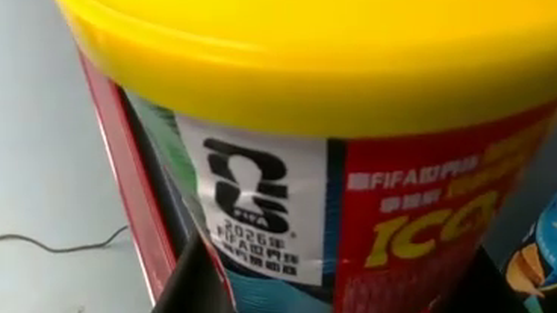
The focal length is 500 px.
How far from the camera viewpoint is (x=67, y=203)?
4.594 ft

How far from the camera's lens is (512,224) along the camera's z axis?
29.3cm

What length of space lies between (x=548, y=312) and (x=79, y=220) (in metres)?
1.327

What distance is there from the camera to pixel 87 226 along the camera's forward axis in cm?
134.9

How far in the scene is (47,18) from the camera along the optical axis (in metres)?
1.978

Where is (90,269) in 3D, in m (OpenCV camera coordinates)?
(-0.483, 0.294, 1.262)

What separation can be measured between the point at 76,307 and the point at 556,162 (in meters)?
1.162

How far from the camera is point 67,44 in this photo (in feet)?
6.112

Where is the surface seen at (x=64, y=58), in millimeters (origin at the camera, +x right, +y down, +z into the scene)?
(-759, -342, 1817)

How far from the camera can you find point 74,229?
4.415ft

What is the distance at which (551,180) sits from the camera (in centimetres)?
31.5

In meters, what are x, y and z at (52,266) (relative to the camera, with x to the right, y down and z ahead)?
(-0.585, 0.288, 1.273)

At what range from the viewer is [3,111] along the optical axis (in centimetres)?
165.4

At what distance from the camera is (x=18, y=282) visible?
1.250 meters

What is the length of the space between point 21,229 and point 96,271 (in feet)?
0.880

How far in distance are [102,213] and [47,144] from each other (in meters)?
0.345

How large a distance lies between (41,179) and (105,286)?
43.1 centimetres
